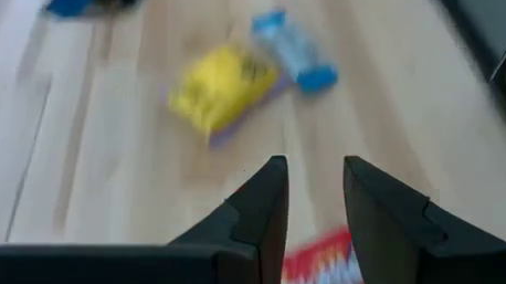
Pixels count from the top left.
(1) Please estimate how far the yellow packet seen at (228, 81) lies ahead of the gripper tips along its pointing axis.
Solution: ~161 mm
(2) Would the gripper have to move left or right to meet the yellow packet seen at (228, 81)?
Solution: left
